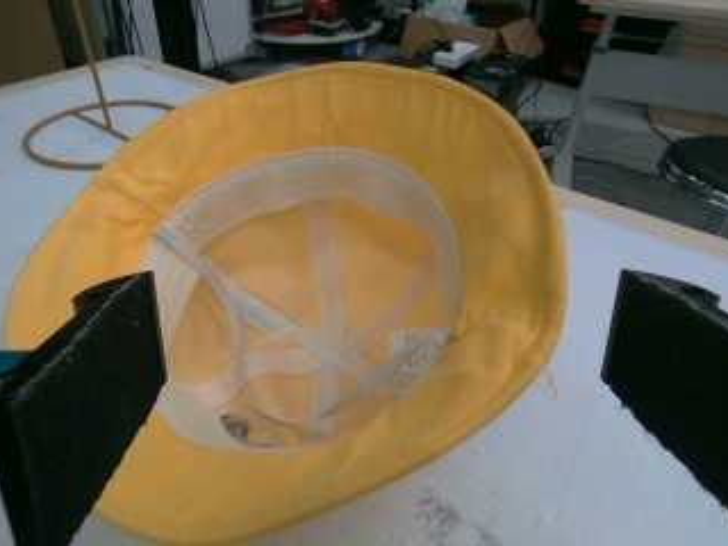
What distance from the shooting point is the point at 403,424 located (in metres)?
0.148

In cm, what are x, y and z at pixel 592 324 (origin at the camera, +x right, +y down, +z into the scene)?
(13.9, 3.1, 31.1)

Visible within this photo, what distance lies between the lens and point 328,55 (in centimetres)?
260.6

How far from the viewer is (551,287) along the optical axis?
156 millimetres

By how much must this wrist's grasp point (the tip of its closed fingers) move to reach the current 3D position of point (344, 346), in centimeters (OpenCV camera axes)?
(-1.2, 3.6, 16.8)

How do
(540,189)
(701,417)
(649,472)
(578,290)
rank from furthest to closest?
(578,290) → (649,472) → (540,189) → (701,417)

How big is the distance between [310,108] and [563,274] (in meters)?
0.156

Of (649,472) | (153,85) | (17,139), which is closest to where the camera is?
(649,472)

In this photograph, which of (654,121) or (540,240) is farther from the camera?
(654,121)

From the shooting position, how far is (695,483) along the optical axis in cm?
23.4

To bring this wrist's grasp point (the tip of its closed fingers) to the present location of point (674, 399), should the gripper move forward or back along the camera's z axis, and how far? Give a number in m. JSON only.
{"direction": "back", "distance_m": 0.028}

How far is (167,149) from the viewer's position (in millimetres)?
248

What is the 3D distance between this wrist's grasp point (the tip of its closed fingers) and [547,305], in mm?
68

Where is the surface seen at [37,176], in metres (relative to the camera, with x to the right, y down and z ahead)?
(-0.284, -0.084, 0.409)

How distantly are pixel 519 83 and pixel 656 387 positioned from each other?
186.9 centimetres

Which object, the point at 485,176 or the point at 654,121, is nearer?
the point at 485,176

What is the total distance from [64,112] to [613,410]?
0.569 metres

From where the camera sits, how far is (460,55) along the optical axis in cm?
162.0

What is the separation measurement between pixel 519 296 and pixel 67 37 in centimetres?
225.0

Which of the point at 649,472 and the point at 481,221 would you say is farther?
the point at 649,472

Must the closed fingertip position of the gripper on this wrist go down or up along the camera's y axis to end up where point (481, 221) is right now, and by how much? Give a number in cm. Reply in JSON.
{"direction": "up", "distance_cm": 2.5}

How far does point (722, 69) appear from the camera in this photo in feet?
4.939

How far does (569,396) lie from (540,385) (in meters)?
0.015

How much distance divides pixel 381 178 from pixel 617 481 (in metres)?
0.177

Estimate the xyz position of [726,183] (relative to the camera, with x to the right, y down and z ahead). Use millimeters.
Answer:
(654, -163, 936)

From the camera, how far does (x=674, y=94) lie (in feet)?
5.228

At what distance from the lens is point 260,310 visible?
0.288 metres
